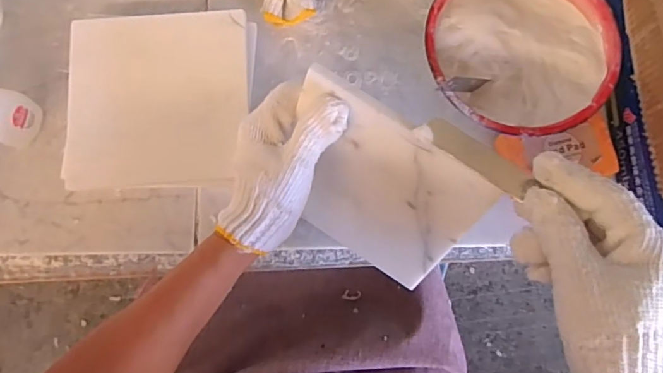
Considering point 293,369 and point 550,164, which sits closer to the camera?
point 550,164

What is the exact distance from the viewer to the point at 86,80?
16.96 inches

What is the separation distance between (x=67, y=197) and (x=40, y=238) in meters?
0.043

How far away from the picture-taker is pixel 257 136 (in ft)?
1.150

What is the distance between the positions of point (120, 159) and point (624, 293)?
0.398 m

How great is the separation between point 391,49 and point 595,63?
184mm

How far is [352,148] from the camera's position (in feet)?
1.158

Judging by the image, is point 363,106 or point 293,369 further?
point 293,369

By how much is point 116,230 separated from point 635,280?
1.348 ft

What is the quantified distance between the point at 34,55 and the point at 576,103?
1.674 feet

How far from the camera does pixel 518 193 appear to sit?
30.6cm

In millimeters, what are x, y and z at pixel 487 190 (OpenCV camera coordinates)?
(102, 2, 316)

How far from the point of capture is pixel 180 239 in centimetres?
45.0

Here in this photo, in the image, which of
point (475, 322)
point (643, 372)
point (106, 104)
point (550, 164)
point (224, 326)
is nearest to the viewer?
point (643, 372)

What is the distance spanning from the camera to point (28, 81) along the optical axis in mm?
487

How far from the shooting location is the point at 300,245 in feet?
1.473

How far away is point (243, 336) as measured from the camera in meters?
0.543

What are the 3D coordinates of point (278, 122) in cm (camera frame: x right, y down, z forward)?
(-3.8, -4.6, 35.3)

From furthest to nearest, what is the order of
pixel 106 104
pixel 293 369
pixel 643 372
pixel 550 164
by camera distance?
pixel 293 369 → pixel 106 104 → pixel 550 164 → pixel 643 372

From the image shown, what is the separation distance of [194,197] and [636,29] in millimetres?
404

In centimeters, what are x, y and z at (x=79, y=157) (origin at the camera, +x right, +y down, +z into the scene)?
(-21.7, -2.5, 43.3)

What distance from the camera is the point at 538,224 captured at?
11.33 inches

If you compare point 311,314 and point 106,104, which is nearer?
point 106,104
